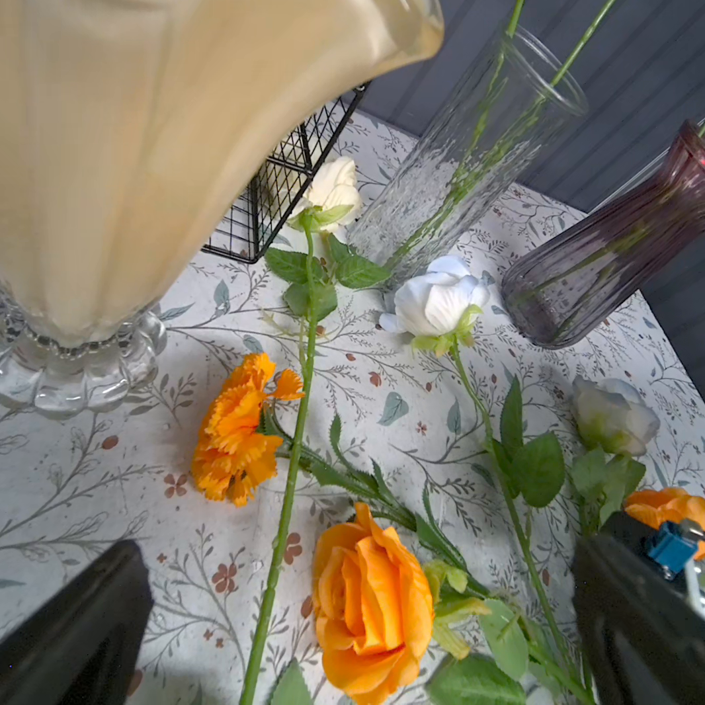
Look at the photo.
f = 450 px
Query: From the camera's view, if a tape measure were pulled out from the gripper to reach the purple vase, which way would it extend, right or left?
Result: right
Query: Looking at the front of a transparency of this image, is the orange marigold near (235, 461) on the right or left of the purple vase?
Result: left
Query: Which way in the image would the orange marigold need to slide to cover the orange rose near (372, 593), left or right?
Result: right
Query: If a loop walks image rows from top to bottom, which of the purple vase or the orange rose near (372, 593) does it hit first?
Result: the purple vase
